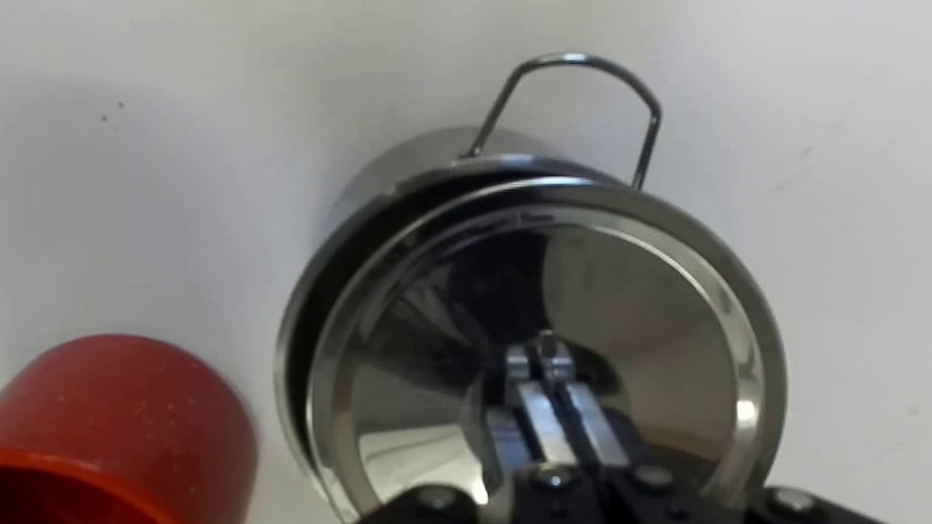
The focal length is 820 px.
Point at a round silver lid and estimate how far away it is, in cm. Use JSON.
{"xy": [570, 258], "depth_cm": 17.4}
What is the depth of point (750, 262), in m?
0.23
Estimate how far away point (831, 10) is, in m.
0.21
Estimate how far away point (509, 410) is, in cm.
17.2
